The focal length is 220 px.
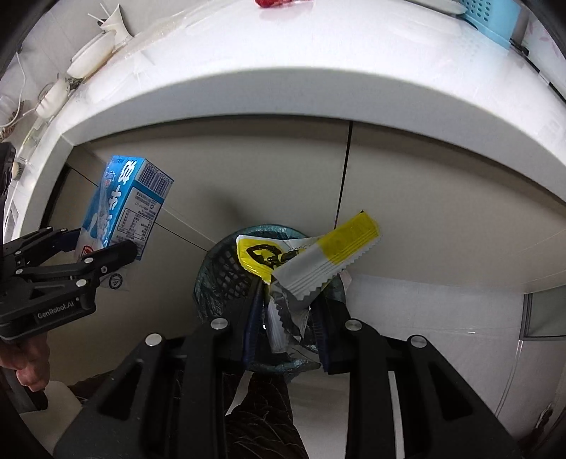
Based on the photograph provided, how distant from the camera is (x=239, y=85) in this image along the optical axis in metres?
0.110

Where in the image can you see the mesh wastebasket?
(226, 272)

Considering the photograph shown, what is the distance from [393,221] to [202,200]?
0.322 m

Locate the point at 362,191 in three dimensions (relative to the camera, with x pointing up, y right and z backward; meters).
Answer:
(0.043, 0.082, -0.231)

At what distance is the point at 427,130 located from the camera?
0.104m

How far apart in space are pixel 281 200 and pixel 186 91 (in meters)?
0.206

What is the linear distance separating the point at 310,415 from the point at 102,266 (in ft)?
3.357

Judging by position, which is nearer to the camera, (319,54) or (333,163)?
(319,54)

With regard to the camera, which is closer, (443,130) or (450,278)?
(443,130)

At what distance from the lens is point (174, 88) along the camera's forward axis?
0.372 ft

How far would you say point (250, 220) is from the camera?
1.426 ft

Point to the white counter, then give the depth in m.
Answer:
(318, 64), 0.092 m

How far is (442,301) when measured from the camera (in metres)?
0.758

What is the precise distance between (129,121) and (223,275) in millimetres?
351

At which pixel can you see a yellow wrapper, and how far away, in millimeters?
(311,258), 91 millimeters

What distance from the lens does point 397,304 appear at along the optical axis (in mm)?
795

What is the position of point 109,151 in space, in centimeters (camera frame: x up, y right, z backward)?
(12.7, -28.8, -24.7)

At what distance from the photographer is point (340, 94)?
103 mm

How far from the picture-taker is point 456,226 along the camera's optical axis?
0.233 metres

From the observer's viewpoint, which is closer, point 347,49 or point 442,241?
point 347,49
